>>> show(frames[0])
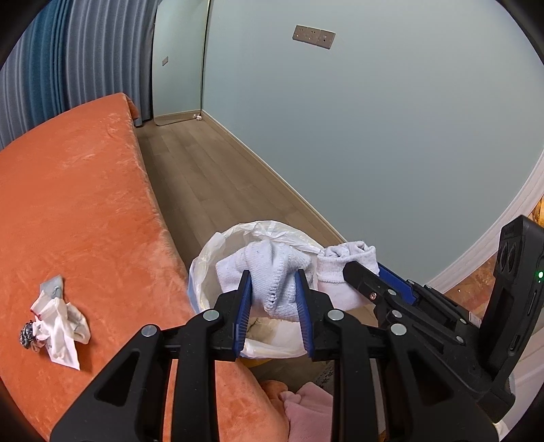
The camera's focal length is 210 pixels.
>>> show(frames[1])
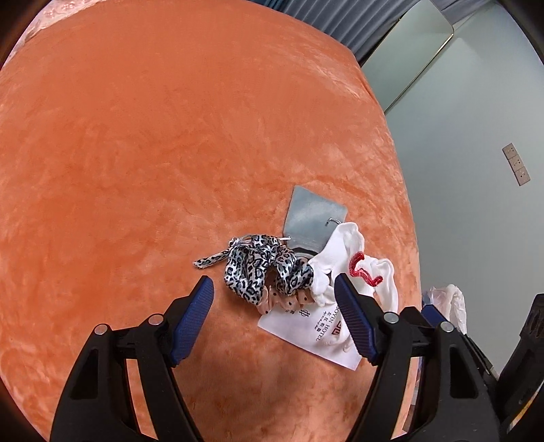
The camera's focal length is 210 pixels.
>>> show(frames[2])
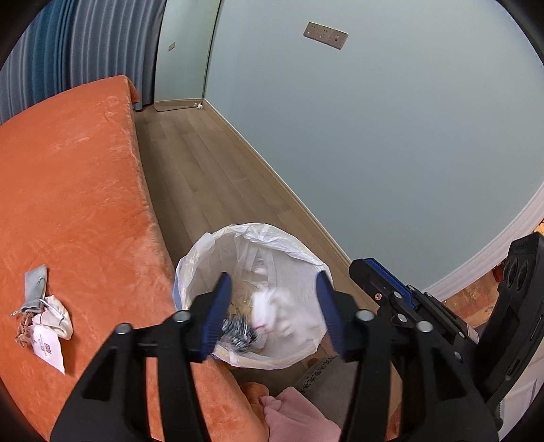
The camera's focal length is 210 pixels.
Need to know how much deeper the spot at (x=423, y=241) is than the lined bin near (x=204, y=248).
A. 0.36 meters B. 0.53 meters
A.
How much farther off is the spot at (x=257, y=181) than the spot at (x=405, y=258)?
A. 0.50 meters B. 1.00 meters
A.
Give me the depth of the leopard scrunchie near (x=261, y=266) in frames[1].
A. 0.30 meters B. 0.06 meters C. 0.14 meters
C.
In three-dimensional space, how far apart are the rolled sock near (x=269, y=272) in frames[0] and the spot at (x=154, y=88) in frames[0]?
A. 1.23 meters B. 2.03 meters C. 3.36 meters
B.
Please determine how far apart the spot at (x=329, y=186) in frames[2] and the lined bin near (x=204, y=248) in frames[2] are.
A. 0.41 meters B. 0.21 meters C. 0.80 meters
C.
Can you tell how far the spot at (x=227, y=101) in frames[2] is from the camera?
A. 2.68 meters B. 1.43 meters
B.
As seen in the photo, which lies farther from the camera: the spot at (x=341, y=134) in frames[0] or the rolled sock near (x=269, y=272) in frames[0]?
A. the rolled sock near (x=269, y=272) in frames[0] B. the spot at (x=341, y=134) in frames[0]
B.
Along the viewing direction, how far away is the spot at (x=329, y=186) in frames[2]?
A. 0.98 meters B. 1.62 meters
A.
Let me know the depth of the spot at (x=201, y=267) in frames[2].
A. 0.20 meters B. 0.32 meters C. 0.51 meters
B.
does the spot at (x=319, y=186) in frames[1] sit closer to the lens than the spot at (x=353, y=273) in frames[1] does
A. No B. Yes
A.
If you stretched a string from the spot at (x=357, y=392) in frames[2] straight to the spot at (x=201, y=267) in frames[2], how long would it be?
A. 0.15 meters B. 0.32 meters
B.
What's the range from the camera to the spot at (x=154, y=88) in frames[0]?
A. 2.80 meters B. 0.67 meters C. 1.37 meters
C.
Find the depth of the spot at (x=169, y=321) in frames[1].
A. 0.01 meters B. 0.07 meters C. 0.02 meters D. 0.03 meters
B.
